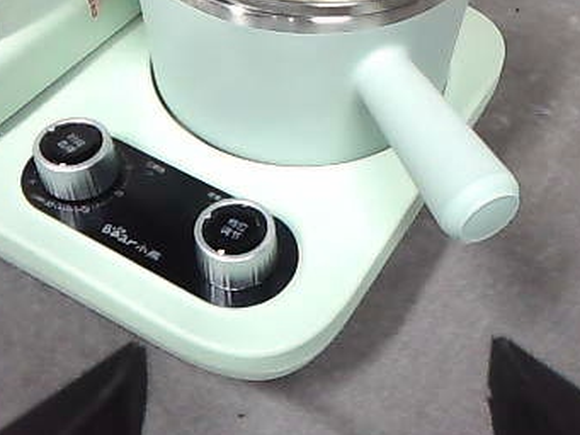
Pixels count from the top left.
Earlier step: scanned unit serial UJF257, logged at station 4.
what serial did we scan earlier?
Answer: UJF257
What's the camera depth reading for the pot at (269, 85)? (in inches) A rough figure will do. Digits only.
Answer: 12
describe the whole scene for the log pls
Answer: A pale green Bear-branded cooking appliance sits on a grey surface, with a matching long-handled pot on top. A black panel at the front holds two silver-rimmed knobs. Dark gripper fingers show at the bottom left and right corners.
Looking at this photo, what's the depth of the spot at pixel (393, 269)? (in inches) A rough figure will do. Digits only.
Answer: 15
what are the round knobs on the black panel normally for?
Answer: They are turned to adjust the appliance's settings.
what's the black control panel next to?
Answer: the pale green pot
Say the depth of the spot at pixel (119, 90). (in inches) A rough figure will do. Digits only.
Answer: 15
